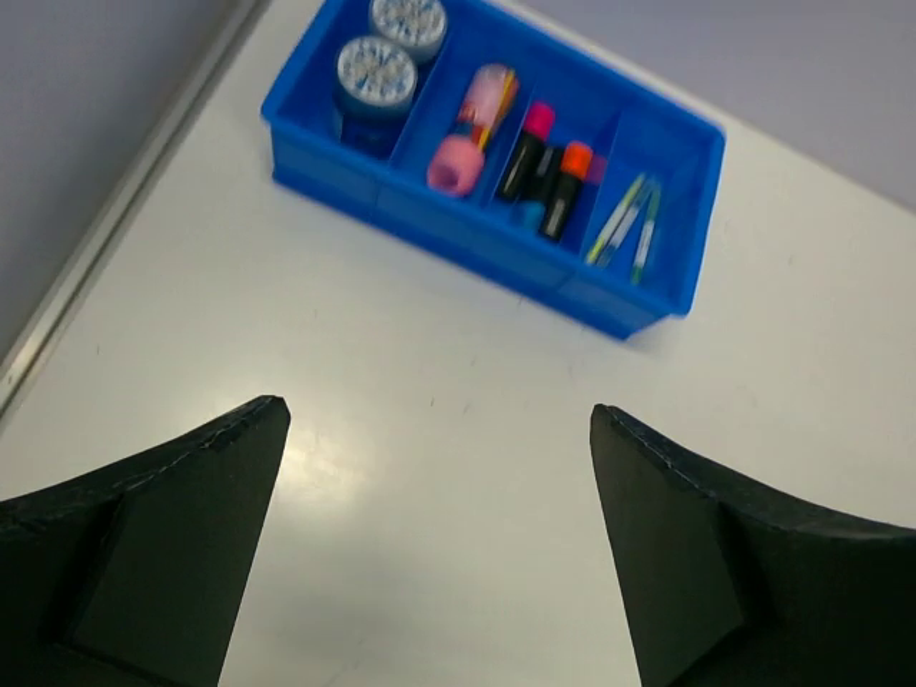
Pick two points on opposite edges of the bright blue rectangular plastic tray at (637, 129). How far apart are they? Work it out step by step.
Real size ≈ 20.4 cm
Edges: (451, 260), (553, 39)
Apparent size = sqrt((553 - 451)^2 + (260 - 39)^2) = 243 px
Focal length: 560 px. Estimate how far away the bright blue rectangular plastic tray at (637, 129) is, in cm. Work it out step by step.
Depth = focal length * real size / apparent size = 560 * 20.4 / 243 = 47.0 cm
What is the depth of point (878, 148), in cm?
60.7
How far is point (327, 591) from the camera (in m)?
0.391
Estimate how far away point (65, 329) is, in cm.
39.0
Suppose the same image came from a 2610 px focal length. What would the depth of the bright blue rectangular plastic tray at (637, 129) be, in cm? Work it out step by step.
Depth = focal length * real size / apparent size = 2610 * 20.4 / 243 = 219.1 cm
